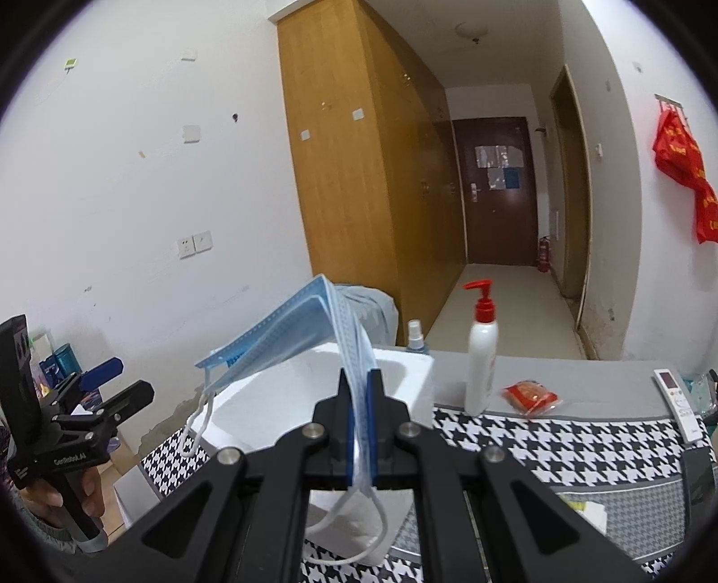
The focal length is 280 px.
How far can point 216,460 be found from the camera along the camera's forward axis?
0.06 metres

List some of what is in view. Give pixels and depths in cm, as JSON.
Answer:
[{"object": "box", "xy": [269, 399], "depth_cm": 28.1}]

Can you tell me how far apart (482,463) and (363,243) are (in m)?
1.51

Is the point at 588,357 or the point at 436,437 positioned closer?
the point at 436,437

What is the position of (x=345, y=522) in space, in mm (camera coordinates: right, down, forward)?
(-8, 131, 128)

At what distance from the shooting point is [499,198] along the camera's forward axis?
10.219 ft

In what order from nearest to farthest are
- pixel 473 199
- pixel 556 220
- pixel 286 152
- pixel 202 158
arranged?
pixel 202 158
pixel 286 152
pixel 556 220
pixel 473 199

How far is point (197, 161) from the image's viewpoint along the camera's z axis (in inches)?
38.53

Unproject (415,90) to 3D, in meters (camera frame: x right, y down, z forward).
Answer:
(0.466, -1.777, 1.723)

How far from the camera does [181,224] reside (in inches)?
38.40

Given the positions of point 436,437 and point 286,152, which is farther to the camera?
point 286,152

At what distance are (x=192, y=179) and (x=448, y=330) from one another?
78.28 inches

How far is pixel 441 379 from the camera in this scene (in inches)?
18.25

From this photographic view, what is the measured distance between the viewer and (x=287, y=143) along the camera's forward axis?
1.44m

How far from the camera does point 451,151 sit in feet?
9.38

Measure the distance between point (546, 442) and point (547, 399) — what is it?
71 millimetres

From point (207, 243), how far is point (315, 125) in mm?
905

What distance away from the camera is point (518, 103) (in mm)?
2403
